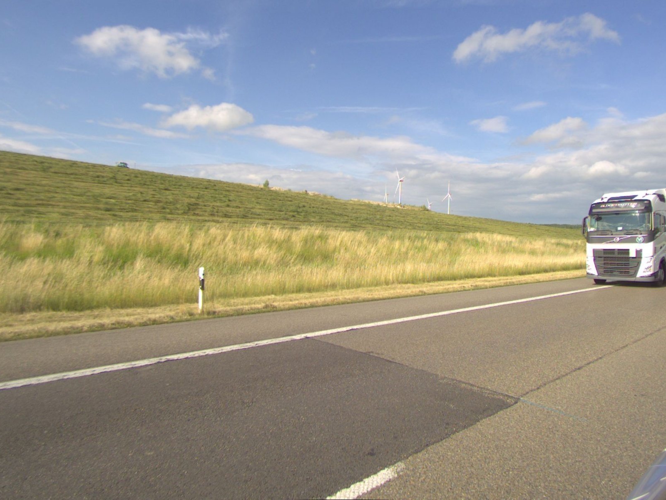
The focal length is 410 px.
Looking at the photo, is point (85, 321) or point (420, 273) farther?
point (420, 273)

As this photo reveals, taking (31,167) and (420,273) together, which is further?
(31,167)

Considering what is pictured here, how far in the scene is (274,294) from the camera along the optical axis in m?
13.5

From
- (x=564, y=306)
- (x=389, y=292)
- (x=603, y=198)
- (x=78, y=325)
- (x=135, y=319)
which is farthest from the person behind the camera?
(x=603, y=198)

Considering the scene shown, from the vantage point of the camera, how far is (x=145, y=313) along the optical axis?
9.81 meters

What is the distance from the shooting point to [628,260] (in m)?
15.9

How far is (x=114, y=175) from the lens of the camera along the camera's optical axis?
54882 millimetres

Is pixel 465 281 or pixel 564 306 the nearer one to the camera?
pixel 564 306

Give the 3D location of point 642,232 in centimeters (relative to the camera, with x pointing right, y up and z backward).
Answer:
(1190, 64, -1551)

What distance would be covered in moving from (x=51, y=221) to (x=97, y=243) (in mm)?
7856

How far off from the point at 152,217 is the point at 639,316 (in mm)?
31016

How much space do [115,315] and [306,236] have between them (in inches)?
851

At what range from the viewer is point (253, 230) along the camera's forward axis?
27935 millimetres

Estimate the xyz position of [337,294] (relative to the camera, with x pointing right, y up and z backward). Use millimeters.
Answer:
(154, -1389, -13345)

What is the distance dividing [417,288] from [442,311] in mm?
5250

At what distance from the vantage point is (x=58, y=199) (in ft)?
105

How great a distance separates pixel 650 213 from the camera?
16206 mm

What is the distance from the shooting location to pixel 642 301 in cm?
1116

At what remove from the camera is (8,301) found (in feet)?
31.3

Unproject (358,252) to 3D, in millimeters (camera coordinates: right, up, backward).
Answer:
(1657, -152, -26638)

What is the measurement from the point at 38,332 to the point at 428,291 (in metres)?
10.5

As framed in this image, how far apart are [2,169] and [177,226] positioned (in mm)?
27878

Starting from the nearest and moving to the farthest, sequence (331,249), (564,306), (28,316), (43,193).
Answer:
(28,316)
(564,306)
(331,249)
(43,193)
